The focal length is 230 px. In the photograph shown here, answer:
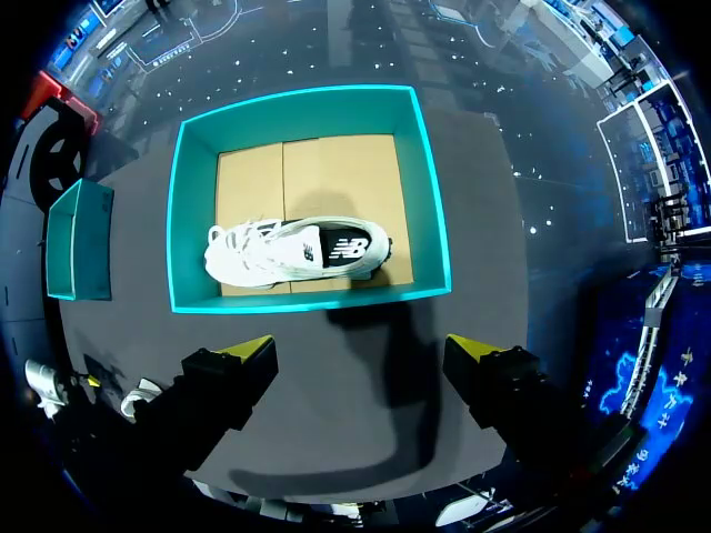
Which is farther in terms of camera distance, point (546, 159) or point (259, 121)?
point (546, 159)

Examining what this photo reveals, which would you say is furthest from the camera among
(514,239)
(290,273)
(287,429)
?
(514,239)

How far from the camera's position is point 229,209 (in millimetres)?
385

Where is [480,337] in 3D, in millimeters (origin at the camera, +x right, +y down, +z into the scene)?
(241, 162, 411)

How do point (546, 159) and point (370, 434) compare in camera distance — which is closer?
point (370, 434)

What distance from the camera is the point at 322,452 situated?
0.373 meters

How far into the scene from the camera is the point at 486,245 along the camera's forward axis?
422 millimetres

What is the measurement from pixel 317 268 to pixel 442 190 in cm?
28.5

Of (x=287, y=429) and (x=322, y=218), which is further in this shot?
(x=287, y=429)

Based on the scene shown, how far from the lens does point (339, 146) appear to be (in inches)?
15.89

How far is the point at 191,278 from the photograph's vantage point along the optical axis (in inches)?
11.60

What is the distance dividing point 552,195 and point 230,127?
2.413 ft

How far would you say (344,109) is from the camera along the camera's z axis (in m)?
0.321

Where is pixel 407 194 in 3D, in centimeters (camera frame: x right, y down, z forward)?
(7.8, -10.4, 38.3)

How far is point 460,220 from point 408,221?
11.5 cm

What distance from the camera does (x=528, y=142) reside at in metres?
0.452

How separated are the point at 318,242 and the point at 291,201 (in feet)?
0.486

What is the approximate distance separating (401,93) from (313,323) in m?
0.399

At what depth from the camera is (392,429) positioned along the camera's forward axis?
15.23 inches

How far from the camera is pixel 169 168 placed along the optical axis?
382 mm

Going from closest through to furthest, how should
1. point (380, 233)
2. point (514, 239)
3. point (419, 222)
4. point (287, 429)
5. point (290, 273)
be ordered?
point (380, 233), point (290, 273), point (419, 222), point (287, 429), point (514, 239)

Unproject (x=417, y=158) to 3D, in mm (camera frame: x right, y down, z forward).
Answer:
(81, -141, 312)

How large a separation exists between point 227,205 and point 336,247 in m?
0.230
